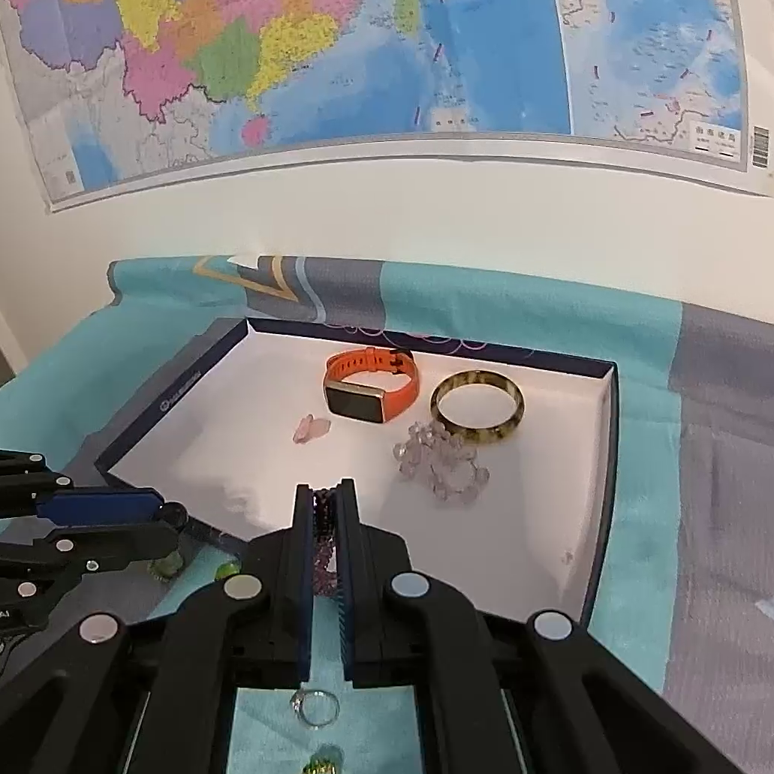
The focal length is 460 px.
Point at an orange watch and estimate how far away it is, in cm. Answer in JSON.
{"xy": [356, 402], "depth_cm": 29.8}
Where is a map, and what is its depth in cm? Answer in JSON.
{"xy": [186, 15], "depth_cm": 32.7}
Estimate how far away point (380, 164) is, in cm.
34.7
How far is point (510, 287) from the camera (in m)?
0.335
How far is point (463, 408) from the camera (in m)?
0.293
